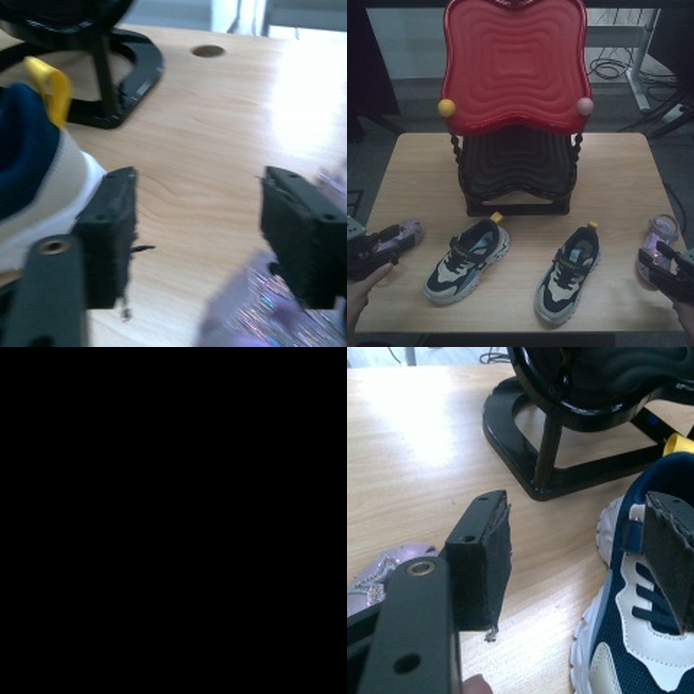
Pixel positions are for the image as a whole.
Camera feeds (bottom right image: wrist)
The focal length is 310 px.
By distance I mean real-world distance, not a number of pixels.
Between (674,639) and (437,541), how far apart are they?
0.20m

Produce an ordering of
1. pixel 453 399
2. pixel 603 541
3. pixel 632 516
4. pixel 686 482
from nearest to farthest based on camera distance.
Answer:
pixel 632 516 < pixel 686 482 < pixel 603 541 < pixel 453 399

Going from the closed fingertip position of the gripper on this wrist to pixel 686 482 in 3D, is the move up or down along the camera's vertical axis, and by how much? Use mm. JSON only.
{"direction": "up", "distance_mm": 32}

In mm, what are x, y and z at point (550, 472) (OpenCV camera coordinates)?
(29, -47, 303)

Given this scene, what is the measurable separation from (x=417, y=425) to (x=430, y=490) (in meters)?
0.11

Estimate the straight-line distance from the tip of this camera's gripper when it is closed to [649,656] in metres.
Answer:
0.11

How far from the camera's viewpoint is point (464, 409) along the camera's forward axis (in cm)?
42.1

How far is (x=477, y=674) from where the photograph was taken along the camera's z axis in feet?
0.68

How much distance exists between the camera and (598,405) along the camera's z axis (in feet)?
0.83

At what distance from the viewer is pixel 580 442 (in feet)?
1.32

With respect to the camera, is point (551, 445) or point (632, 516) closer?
point (632, 516)

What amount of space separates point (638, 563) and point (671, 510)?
0.11 meters

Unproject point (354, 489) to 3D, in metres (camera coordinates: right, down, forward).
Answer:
(-0.149, -0.028, 0.303)

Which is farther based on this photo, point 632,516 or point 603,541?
point 603,541

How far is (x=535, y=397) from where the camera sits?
255 millimetres

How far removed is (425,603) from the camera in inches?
2.58

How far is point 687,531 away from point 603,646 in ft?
0.42

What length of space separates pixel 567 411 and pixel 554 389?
0.76 inches

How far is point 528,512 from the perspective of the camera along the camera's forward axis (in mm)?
309

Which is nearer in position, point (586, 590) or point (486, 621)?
point (486, 621)

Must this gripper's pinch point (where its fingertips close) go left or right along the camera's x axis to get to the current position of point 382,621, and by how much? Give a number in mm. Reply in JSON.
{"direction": "left", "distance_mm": 48}

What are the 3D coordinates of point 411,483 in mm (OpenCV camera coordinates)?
(-104, -36, 317)

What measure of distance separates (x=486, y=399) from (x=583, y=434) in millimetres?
136

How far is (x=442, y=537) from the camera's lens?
0.910 feet

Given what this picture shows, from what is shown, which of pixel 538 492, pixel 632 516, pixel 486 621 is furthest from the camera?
pixel 538 492

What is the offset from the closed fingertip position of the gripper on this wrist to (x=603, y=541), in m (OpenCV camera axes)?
(0.053, 0.017, 0.169)

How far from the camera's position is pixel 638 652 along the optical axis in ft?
0.57
